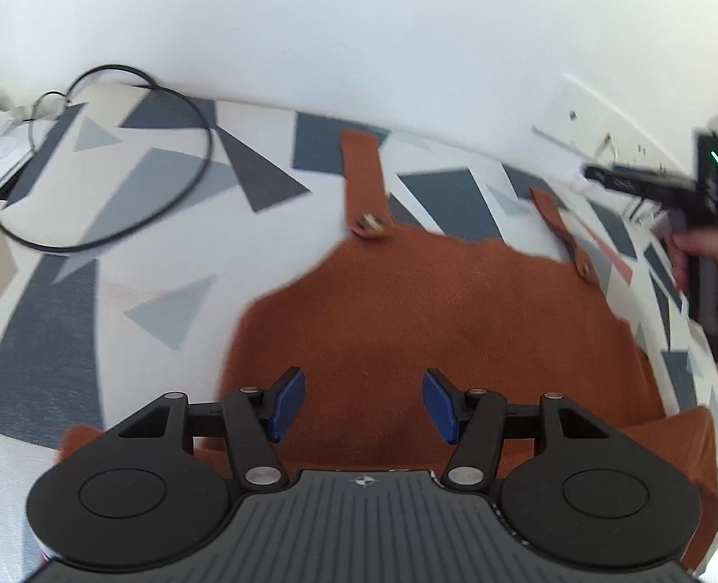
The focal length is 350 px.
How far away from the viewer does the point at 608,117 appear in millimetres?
335

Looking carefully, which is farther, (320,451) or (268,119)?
(268,119)

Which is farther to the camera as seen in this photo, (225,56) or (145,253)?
(225,56)

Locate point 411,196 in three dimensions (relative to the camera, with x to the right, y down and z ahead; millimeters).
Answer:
(47, -84, 297)

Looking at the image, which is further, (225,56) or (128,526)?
(225,56)

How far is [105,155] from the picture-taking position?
0.229 meters

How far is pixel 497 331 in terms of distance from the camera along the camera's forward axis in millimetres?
227

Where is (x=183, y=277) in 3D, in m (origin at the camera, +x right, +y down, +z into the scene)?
(-0.107, -0.008, 0.193)

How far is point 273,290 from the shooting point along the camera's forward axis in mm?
207

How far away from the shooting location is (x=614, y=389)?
233 millimetres

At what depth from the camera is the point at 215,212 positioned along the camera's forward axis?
0.748 feet

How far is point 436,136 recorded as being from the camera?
0.377 m

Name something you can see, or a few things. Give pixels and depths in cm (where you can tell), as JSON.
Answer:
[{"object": "rust-brown knit garment", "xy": [432, 321], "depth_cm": 21.6}, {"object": "looped black cable", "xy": [130, 164]}, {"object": "patterned table", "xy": [144, 247], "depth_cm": 19.6}]

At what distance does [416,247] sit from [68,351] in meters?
0.244

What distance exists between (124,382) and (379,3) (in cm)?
37.2

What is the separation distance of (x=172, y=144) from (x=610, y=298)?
473 mm

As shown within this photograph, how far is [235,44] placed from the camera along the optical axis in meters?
0.272

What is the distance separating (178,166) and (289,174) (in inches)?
3.79
